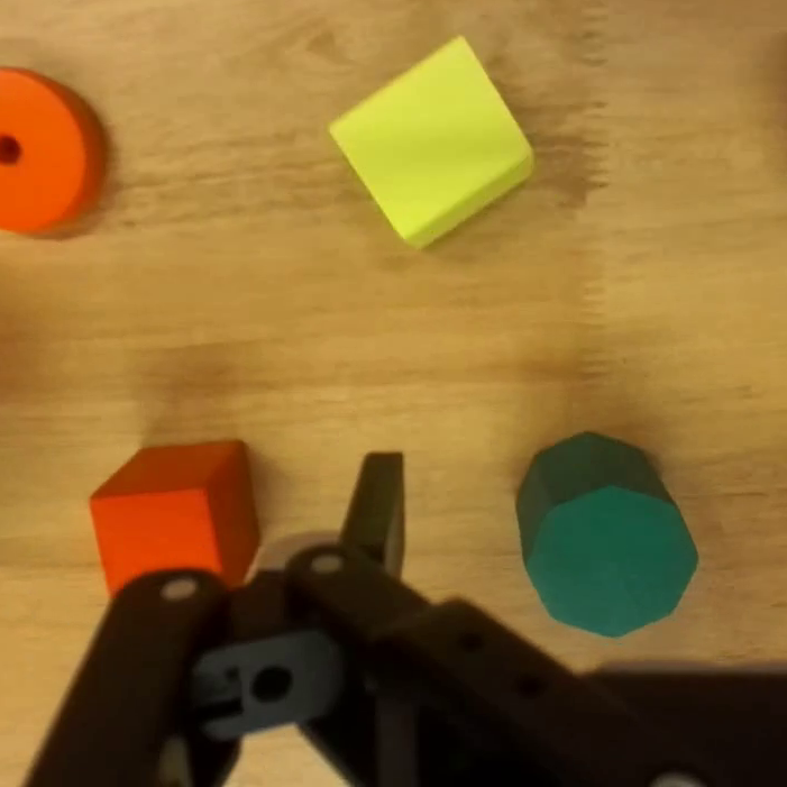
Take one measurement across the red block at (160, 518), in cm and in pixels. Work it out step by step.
Physical size ≈ 4.1 cm
Edges: (93, 525), (256, 510)
Size in pixels = √((256 − 93)² + (525 − 510)²) = 164 px
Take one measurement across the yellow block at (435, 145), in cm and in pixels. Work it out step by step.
Physical size ≈ 3.4 cm
Edges: (368, 191), (503, 100)
Size in pixels = √((503 − 368)² + (191 − 100)²) = 163 px
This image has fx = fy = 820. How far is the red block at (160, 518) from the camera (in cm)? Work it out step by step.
Distance from the camera = focal length × physical size / size in pixels = 820 × 4.1 / 164 = 20.5 cm
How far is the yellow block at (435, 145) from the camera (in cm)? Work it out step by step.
Distance from the camera = focal length × physical size / size in pixels = 820 × 3.4 / 163 = 17.1 cm
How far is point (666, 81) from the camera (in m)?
0.20
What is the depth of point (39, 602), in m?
0.23
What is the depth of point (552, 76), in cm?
19.7
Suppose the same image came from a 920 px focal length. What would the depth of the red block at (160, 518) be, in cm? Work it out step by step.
Distance from the camera = focal length × physical size / size in pixels = 920 × 4.1 / 164 = 23.0 cm
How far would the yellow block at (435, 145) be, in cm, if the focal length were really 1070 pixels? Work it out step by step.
Distance from the camera = focal length × physical size / size in pixels = 1070 × 3.4 / 163 = 22.3 cm
